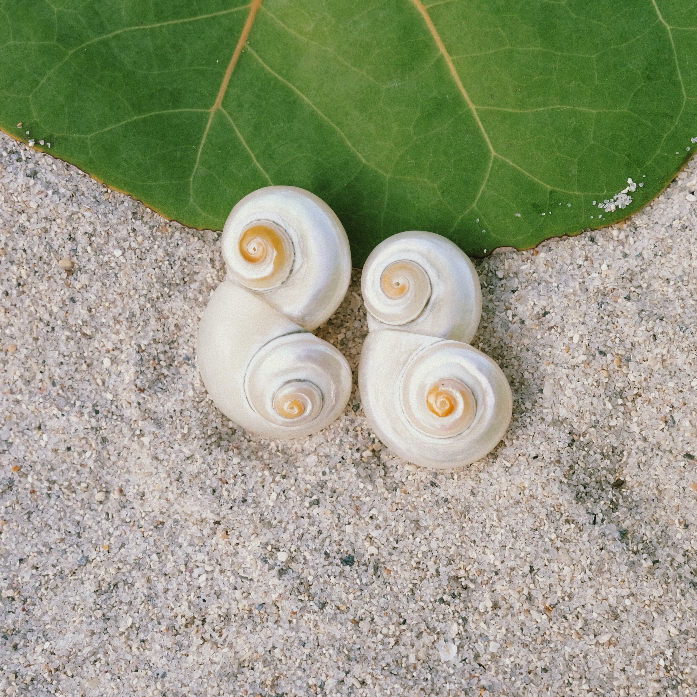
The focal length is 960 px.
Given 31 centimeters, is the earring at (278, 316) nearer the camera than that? Yes.
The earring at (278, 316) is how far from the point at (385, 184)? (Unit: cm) 2.6 centimeters.
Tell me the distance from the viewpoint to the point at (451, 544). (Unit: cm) 14.0 centimeters.
